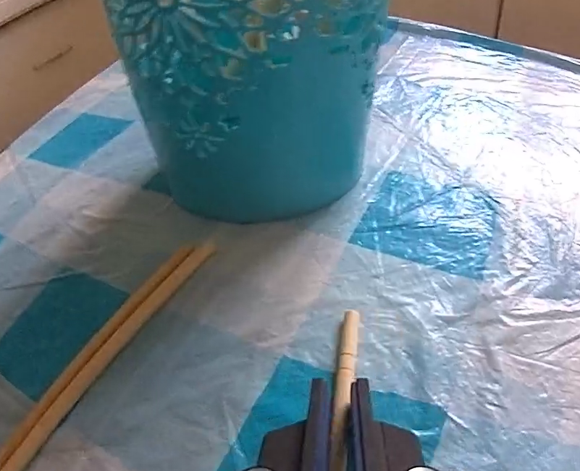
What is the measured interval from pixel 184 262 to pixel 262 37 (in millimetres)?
88

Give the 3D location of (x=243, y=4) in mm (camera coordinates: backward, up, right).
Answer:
(-120, 69, -15)

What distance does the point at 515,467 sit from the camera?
101mm

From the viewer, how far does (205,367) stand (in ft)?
0.453

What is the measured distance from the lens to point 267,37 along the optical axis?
0.130 m

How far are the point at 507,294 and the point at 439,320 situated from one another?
30 mm

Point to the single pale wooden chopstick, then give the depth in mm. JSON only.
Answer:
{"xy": [345, 350], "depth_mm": 135}

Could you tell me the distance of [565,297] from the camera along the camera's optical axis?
144 mm

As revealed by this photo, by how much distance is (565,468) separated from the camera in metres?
0.098

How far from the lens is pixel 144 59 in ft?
0.472

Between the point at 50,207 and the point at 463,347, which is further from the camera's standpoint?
the point at 50,207

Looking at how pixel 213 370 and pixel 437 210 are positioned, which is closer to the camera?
pixel 213 370

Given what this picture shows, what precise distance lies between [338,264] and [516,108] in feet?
0.590

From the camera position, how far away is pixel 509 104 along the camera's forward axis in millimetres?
257

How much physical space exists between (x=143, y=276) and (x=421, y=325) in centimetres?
10.7

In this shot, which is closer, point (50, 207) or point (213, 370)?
point (213, 370)

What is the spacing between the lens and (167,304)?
15.9cm

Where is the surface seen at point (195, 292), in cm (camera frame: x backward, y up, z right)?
(-16.2, -2.1, -3.5)
